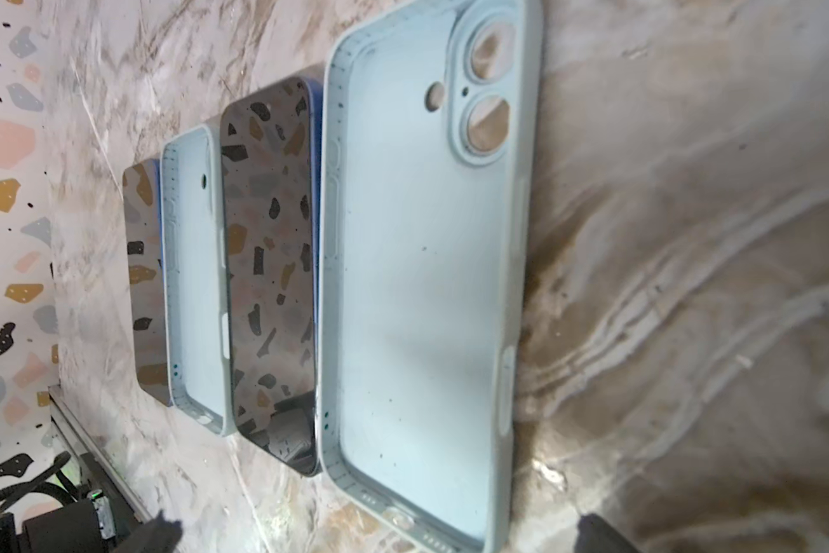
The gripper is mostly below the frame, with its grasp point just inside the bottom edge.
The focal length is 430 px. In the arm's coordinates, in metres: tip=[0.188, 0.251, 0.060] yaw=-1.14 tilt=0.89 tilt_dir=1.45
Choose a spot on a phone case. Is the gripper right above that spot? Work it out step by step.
Phone case: pixel (423, 215)
Spot straight below the gripper: (474, 475)
Gap right in the image ~ -0.019 m
Gap up in the image ~ 0.071 m
Image right, in the arm's axes = (cos(yaw), sin(yaw)) = (cos(-1.14), sin(-1.14)) = (0.418, -0.909)
Image up, in the arm's axes = (-sin(yaw), cos(yaw)) = (0.909, 0.418)
Move = gap right * image right + gap up * image up = -0.019 * (0.418, -0.909) + 0.071 * (0.909, 0.418) = (0.057, 0.047) m
Goal = tip + move = (0.188, 0.251) + (0.057, 0.047) = (0.245, 0.298) m
Length of the move = sqrt(0.057**2 + 0.047**2) = 0.074 m
Lined up (within 0.02 m)? 0.074 >= 0.02, so no
